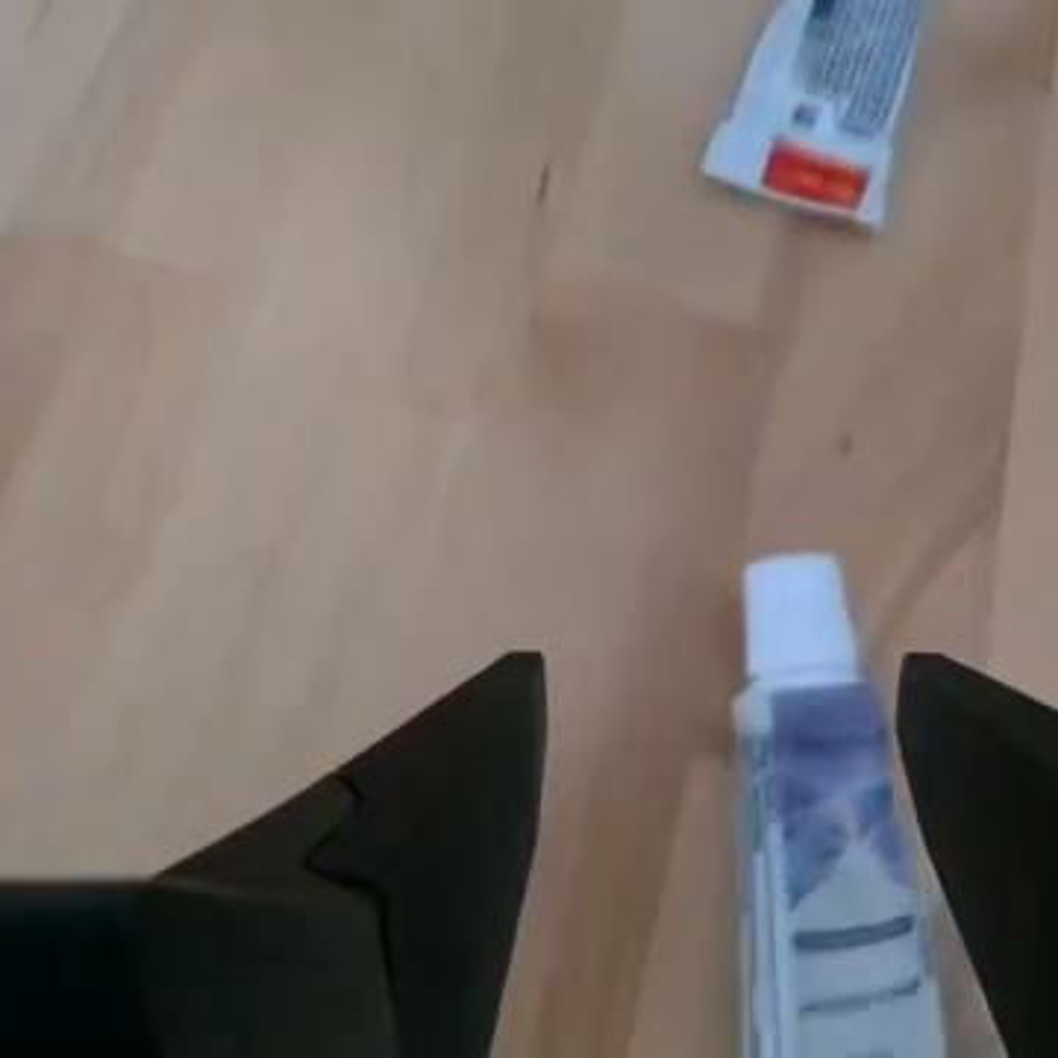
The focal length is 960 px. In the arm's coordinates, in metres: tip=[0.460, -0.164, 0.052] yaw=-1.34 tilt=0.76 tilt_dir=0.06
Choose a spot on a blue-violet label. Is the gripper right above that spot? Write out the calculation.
Blue-violet label: at (827, 853)
Spot straight below the gripper: (660, 768)
Offset right in the picture ≈ 0.020 m
Offset up in the picture ≈ -0.014 m
Picture right, in the arm's axes = (cos(yaw), sin(yaw)) = (cos(-1.34), sin(-1.34)) = (0.229, -0.973)
Picture up, in the arm's axes = (-sin(yaw), cos(yaw)) = (0.973, 0.229)
Move = offset right * picture right + offset up * picture up = 0.020 * (0.229, -0.973) + (-0.014) * (0.973, 0.229) = (-0.009, -0.023) m
New position = tip + move = (0.460, -0.164) + (-0.009, -0.023) = (0.451, -0.187) m
Distance to move = sqrt((-0.009)^2 + (-0.023)^2) = 0.025 m
Lined up (within 0.02 m)? 0.025 >= 0.02, so no
